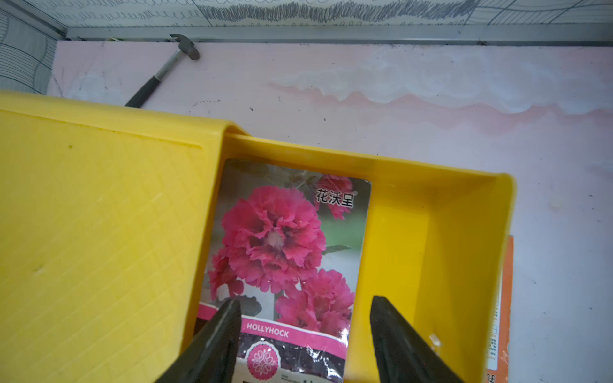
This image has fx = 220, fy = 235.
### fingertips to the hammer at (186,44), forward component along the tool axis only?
Roughly 36.7 centimetres ahead of the tips.

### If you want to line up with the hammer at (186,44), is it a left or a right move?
It's left for the hammer at (186,44).

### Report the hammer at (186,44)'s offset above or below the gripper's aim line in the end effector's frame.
Move the gripper 12.9 centimetres up.

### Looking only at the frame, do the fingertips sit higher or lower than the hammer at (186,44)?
In the frame, the fingertips appear lower than the hammer at (186,44).

